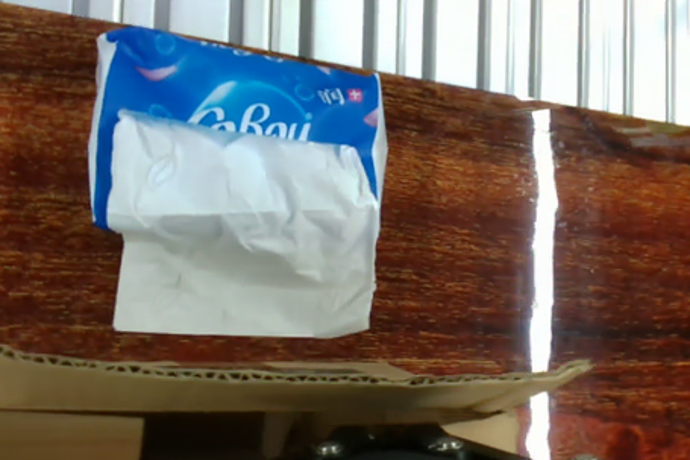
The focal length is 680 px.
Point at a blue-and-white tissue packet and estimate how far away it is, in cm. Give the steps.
Pixel: (240, 134)
Opposite edges: (90, 175), (379, 200)
Apparent size = sqrt((379 - 90)**2 + (200 - 175)**2) = 290 px
Real size ~ 13.8 cm
Distance = focal length * real size / apparent size = 680 * 13.8 / 290 = 32.4 cm
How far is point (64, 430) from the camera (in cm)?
28.7
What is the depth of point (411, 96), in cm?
43.1
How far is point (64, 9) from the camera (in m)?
0.36
